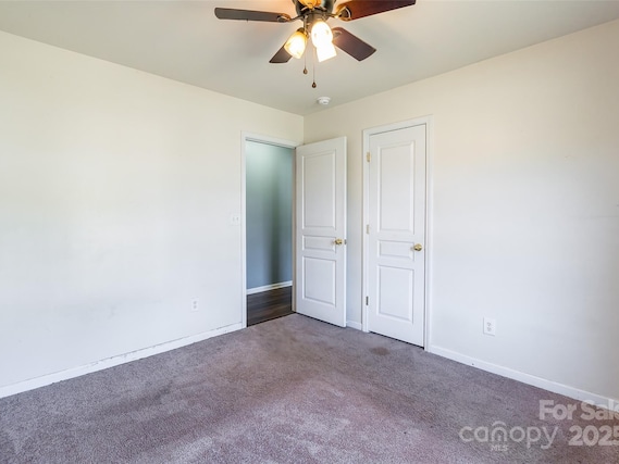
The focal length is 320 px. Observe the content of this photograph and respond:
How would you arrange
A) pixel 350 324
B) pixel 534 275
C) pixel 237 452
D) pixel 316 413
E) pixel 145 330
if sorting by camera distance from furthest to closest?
pixel 350 324 > pixel 145 330 > pixel 534 275 > pixel 316 413 > pixel 237 452

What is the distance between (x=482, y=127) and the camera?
2597 mm

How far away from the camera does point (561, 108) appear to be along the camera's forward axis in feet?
7.35

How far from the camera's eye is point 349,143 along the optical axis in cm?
353

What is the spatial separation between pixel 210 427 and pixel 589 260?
2.65 meters

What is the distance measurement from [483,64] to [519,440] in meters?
2.62

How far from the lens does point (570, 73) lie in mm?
2206

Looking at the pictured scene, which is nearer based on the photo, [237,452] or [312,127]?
[237,452]

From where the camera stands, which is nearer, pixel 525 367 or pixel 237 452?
pixel 237 452

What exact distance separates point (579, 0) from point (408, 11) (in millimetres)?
947

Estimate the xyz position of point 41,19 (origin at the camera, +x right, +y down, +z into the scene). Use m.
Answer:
(-1.69, -1.35, 1.99)

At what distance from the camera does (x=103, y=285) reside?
2.56m

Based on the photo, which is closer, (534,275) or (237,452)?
(237,452)

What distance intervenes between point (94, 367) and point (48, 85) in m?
2.17

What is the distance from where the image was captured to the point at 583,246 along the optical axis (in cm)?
218

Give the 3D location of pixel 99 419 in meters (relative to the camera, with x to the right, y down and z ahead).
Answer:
(-1.29, 1.15, 1.94)

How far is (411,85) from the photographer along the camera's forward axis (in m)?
3.00

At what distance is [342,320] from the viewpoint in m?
3.55

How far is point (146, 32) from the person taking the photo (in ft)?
7.06

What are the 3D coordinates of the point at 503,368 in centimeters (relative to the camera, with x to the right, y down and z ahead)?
(151, 107, 252)

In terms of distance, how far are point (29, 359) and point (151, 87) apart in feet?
7.68

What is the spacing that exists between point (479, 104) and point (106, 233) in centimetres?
320

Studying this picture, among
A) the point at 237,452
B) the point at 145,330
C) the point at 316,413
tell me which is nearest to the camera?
the point at 237,452
